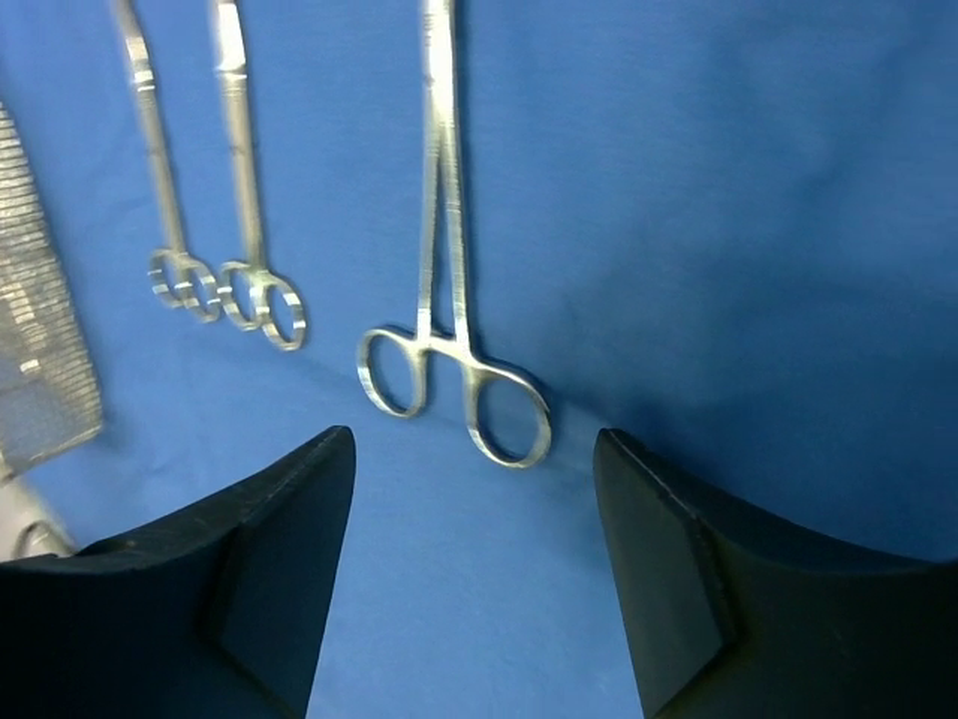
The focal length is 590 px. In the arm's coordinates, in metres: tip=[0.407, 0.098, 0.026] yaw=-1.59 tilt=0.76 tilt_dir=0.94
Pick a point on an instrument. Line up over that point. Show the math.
Instrument: pixel (427, 340)
Going straight down, the gripper lands at: (507, 401)
Gap right in the image ≈ -0.028 m
Gap up in the image ≈ 0.010 m
Image right, in the arm's axes = (cos(yaw), sin(yaw)) = (cos(-1.59), sin(-1.59)) = (-0.019, -1.000)
Image up, in the arm's axes = (-sin(yaw), cos(yaw)) = (1.000, -0.019)
Move = gap right · image right + gap up · image up = -0.028 · (-0.019, -1.000) + 0.010 · (1.000, -0.019) = (0.011, 0.028) m
Target = tip + move = (0.407, 0.098) + (0.011, 0.028) = (0.418, 0.126) m
Distance to move = √(0.011² + 0.028²) = 0.030 m
Lined up before the move (within 0.02 m)? 0.030 ≥ 0.02, so no
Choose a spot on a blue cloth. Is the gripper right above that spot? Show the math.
Blue cloth: pixel (710, 186)
Going straight down, the gripper lands at: (507, 401)
Gap right in the image ≈ 0.045 m
Gap up in the image ≈ 0.063 m
Image right, in the arm's axes = (cos(yaw), sin(yaw)) = (cos(-1.59), sin(-1.59)) = (-0.019, -1.000)
Image up, in the arm's axes = (-sin(yaw), cos(yaw)) = (1.000, -0.019)
Move = gap right · image right + gap up · image up = 0.045 · (-0.019, -1.000) + 0.063 · (1.000, -0.019) = (0.062, -0.046) m
Target = tip + move = (0.407, 0.098) + (0.062, -0.046) = (0.469, 0.052) m
Distance to move = √(0.062² + (-0.046)²) = 0.077 m
Lined up (within 0.02 m)? 0.077 ≥ 0.02, so no
